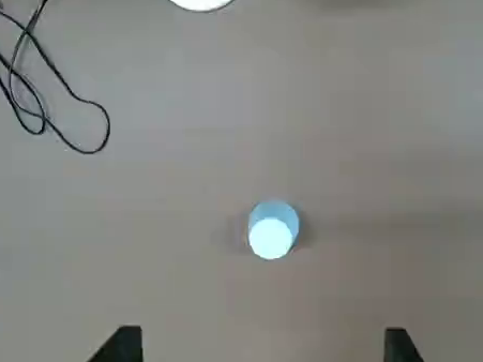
The blue cup is approximately 74 mm in width.
